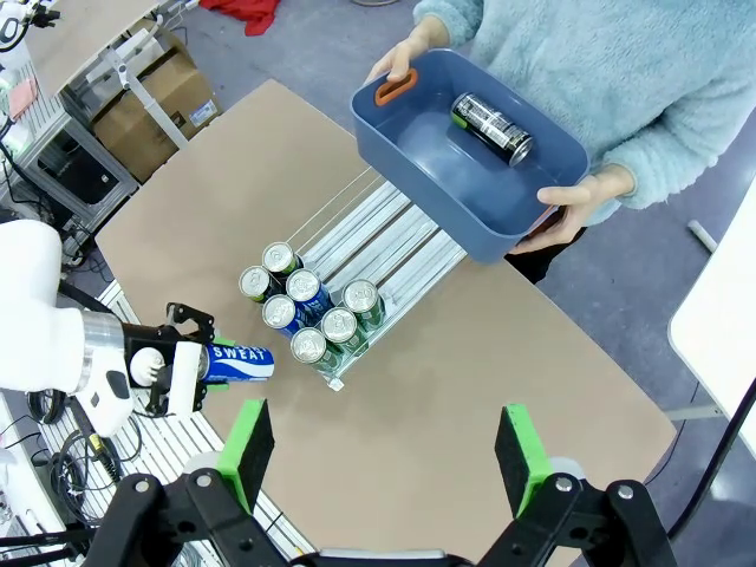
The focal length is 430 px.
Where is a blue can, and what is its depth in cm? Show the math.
Pixel: (305, 288)
Edges: (297, 304), (322, 284)
Span in the image = sqrt((322 - 297)^2 + (304 - 284)^2) = 32 px
True span: about 4.8 cm
Depth = focal length * true span / span in the image = 430 * 4.8 / 32 = 64.5 cm
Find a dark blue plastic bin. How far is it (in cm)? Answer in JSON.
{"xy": [481, 200], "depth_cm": 56.6}
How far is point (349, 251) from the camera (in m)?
0.78
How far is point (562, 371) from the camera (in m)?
0.68
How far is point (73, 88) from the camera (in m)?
1.95
